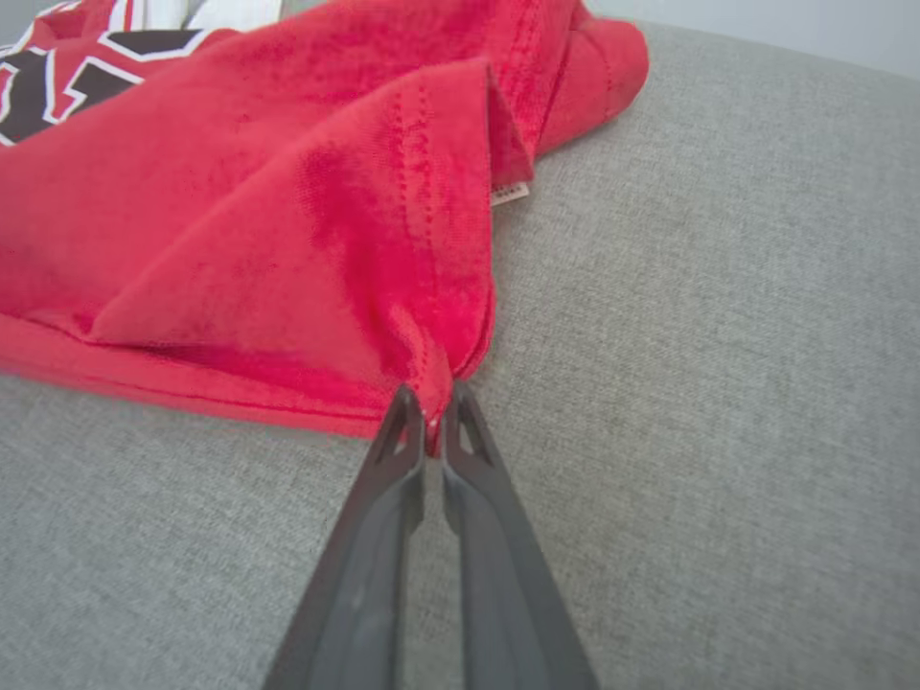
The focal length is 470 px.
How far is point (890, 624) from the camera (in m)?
0.093
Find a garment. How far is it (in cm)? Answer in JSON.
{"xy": [162, 214], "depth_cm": 12.9}
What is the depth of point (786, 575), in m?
0.098
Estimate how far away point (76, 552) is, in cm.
11.2
